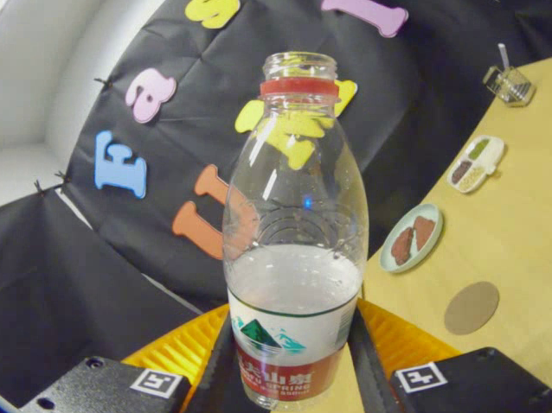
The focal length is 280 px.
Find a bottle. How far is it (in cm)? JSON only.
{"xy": [292, 235], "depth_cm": 9.0}
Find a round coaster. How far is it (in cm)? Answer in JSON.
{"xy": [471, 307], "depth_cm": 32.8}
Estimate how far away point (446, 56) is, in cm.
70.4
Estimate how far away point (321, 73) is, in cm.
9.1
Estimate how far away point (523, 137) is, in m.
0.449
